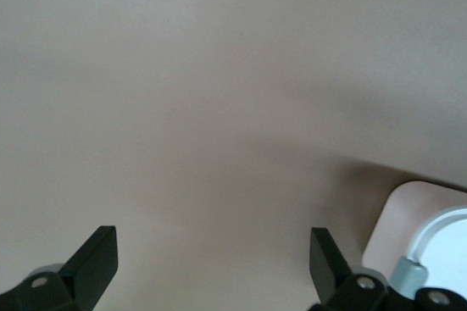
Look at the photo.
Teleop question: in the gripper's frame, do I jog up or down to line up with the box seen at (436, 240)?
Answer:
down
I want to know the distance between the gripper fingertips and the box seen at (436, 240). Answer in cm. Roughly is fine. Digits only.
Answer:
35
